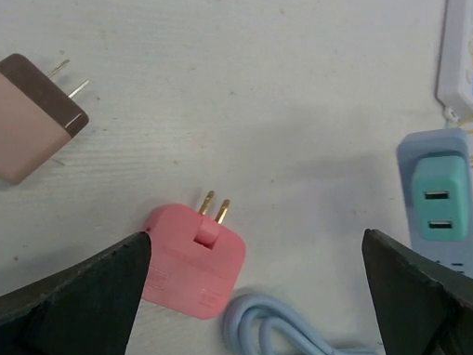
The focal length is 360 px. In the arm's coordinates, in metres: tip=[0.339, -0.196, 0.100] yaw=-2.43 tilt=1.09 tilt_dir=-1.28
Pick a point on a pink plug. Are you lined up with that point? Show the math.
Pink plug: pixel (194, 262)
Spot straight below the gripper: (180, 229)
Error right in the picture ≈ 0.009 m
Error up in the picture ≈ -0.019 m
Picture right, in the arm's axes = (cos(yaw), sin(yaw)) = (cos(-2.43), sin(-2.43)) = (-0.757, -0.653)
Picture up, in the arm's axes = (-sin(yaw), cos(yaw)) = (0.653, -0.757)
Move = error right × picture right + error up × picture up = 0.009 × (-0.757, -0.653) + (-0.019) × (0.653, -0.757) = (-0.019, 0.009) m
New position = tip + move = (0.339, -0.196) + (-0.019, 0.009) = (0.320, -0.187) m
Distance to move = √((-0.019)² + 0.009²) = 0.021 m
Lined up (within 0.02 m)? 0.021 ≥ 0.02, so no
